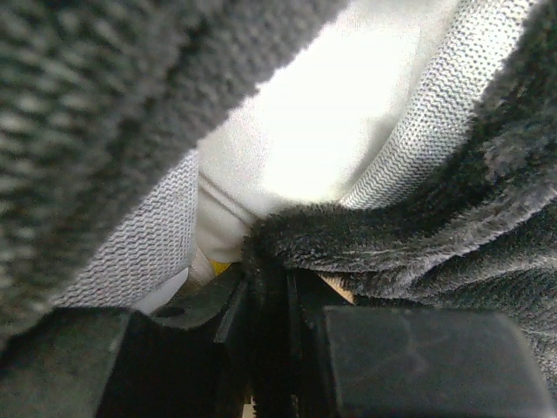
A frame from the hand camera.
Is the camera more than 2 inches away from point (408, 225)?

yes

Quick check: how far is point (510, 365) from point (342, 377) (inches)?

~0.6 inches

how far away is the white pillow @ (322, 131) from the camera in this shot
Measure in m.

~0.087 meters

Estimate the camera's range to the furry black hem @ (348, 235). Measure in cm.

~9.5 centimeters

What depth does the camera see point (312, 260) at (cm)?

~9.9 centimeters

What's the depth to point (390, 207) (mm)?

~95 millimeters

